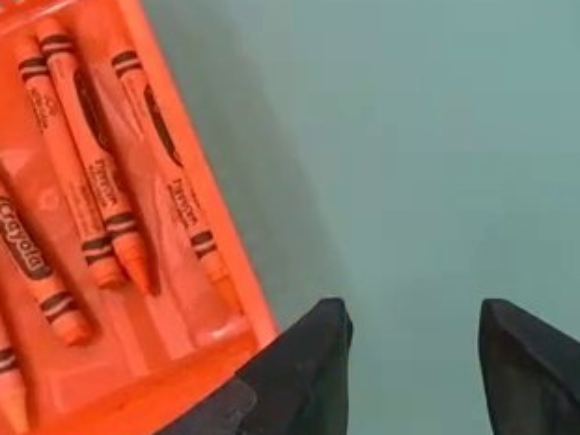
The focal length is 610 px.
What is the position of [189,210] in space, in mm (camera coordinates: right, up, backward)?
(-28, 2, -175)

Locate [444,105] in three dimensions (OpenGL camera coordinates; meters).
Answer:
(0.049, 0.035, -0.185)

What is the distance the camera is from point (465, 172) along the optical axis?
179 mm

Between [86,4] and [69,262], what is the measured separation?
0.270 feet

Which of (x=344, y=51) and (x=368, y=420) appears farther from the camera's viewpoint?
(x=344, y=51)

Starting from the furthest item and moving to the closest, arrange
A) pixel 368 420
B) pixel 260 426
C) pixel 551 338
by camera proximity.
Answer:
1. pixel 368 420
2. pixel 551 338
3. pixel 260 426

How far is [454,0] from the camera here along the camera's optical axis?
0.629ft

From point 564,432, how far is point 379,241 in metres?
0.113

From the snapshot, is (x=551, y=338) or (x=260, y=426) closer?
(x=260, y=426)

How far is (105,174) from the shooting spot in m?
0.183

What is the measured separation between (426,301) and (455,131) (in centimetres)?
5.3

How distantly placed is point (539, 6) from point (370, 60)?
0.057 m

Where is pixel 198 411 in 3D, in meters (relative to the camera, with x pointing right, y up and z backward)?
(-0.010, -0.021, -0.068)

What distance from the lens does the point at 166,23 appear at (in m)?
0.207

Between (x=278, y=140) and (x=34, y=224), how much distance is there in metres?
0.078

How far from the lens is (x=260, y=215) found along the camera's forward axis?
0.616ft

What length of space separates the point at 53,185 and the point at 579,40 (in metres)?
0.170

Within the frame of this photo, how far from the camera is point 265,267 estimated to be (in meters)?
0.184

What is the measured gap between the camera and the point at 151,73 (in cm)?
13.3

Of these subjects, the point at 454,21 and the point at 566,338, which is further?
the point at 454,21

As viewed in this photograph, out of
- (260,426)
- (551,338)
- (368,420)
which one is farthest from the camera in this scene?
(368,420)

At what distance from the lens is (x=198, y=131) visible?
0.647ft

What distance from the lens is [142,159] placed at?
0.193m
